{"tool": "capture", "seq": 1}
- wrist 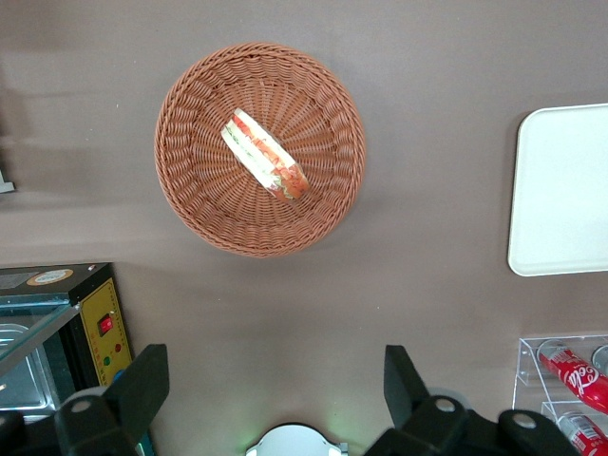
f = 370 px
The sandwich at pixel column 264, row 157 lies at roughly 0.47 m from the camera.
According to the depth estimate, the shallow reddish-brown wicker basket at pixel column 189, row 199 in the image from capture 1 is 0.55 m from the camera.
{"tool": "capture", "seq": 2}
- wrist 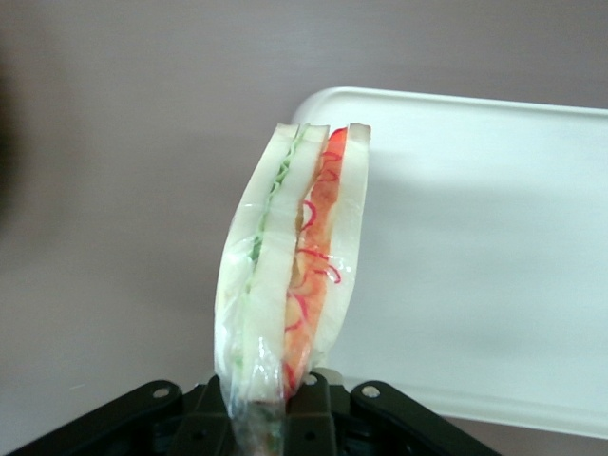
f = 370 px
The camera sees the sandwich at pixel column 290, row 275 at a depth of 0.12 m.
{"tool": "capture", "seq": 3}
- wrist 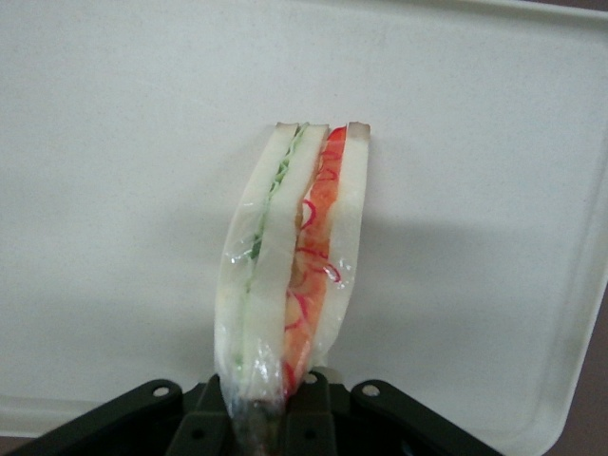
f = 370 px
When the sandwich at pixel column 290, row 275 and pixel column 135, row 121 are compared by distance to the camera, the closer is the sandwich at pixel column 290, row 275.
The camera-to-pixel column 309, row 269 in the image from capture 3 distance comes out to 0.13 m.
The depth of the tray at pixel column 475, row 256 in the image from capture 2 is 0.29 m.
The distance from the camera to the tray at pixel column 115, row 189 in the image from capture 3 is 0.20 m.
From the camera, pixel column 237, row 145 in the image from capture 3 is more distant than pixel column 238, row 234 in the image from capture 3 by 0.06 m.
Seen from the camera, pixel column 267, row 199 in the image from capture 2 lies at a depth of 0.14 m.
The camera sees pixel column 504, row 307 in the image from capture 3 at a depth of 0.22 m.
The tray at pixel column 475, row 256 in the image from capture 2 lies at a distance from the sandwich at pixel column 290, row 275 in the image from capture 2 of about 0.22 m.
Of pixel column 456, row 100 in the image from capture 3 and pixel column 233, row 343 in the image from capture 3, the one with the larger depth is pixel column 456, row 100 in the image from capture 3.
